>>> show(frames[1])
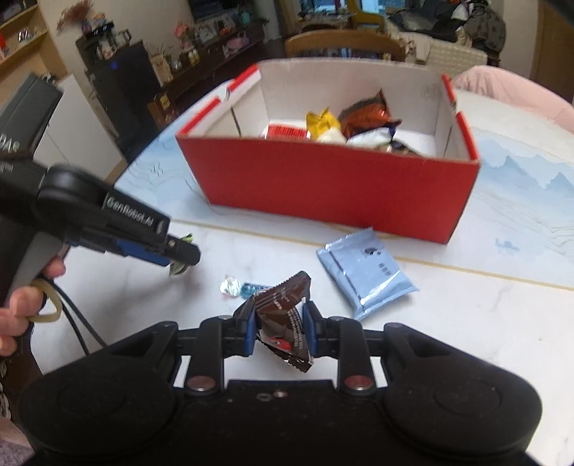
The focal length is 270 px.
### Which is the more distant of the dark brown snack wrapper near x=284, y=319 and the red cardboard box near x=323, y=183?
The red cardboard box is the more distant one.

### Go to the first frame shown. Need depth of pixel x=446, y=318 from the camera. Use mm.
About 199 mm from the camera.

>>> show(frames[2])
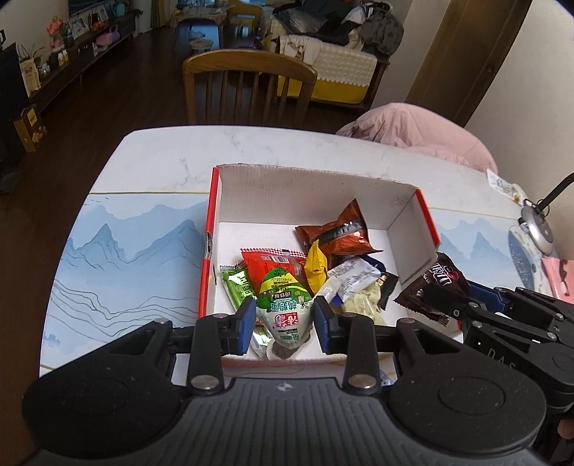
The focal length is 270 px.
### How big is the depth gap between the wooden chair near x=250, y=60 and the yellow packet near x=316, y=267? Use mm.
The gap is 446 mm.

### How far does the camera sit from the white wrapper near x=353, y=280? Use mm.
314 mm, roughly.

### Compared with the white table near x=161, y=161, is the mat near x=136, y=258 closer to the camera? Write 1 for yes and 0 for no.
1

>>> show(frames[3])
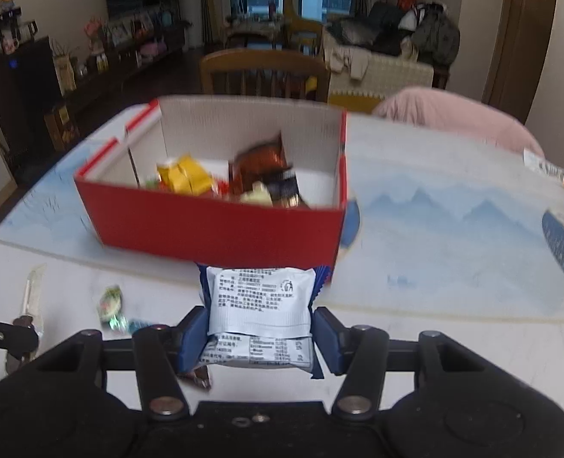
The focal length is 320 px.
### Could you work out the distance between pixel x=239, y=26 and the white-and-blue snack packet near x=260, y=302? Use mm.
It's about 3793 mm.

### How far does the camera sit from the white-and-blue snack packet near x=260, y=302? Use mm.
Around 146 mm.

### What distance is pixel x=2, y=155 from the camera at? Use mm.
1493 mm.

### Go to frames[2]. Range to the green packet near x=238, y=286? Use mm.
316 mm, roughly.

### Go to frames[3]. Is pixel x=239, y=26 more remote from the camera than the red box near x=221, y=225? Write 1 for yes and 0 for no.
1

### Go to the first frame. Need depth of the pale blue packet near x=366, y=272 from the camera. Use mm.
222 mm from the camera.

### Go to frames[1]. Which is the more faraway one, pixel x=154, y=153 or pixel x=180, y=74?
Pixel x=180, y=74 is the more distant one.

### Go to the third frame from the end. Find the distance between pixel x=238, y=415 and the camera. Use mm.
About 47 mm.

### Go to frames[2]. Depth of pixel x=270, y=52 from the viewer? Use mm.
The camera is 742 mm from pixel x=270, y=52.

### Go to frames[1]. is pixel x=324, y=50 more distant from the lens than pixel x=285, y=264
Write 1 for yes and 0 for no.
1

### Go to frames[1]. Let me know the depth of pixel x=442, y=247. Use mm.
Roughly 238 mm.

